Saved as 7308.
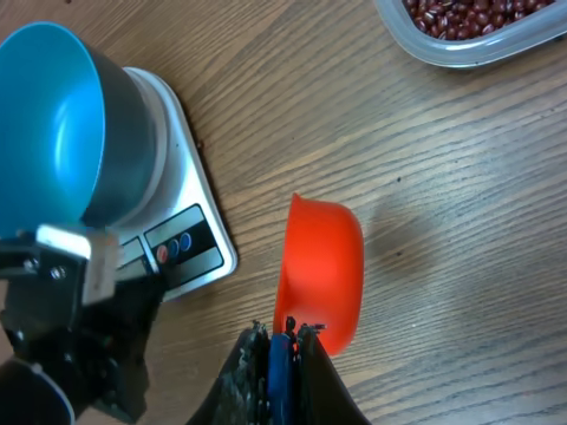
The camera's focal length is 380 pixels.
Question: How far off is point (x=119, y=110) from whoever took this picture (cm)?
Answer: Around 25.8 centimetres

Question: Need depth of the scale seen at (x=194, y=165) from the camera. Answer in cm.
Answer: Around 31.6 centimetres

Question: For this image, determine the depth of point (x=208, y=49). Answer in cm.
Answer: Around 33.8 centimetres

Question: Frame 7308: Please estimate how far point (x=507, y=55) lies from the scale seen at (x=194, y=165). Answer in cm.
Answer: Around 22.9 centimetres

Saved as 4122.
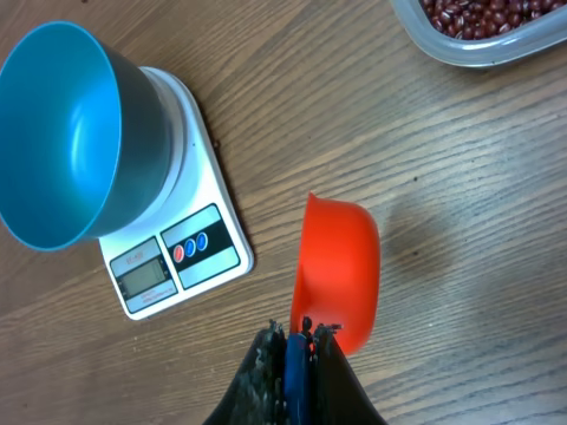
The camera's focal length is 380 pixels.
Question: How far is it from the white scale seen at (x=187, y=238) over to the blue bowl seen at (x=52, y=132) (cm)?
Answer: Around 16.0 centimetres

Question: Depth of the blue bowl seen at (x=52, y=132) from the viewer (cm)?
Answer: Around 35.7 centimetres

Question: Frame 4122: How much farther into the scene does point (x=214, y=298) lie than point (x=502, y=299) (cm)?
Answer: Around 11.1 centimetres

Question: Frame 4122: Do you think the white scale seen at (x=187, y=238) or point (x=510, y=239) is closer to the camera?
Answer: Point (x=510, y=239)

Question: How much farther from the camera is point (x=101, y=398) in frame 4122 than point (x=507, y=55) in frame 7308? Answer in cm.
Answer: 23.6 centimetres

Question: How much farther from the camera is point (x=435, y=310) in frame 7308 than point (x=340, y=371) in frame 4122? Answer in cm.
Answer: 18.1 centimetres

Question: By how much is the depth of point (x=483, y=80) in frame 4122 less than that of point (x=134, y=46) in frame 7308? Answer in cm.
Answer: 14.1 centimetres

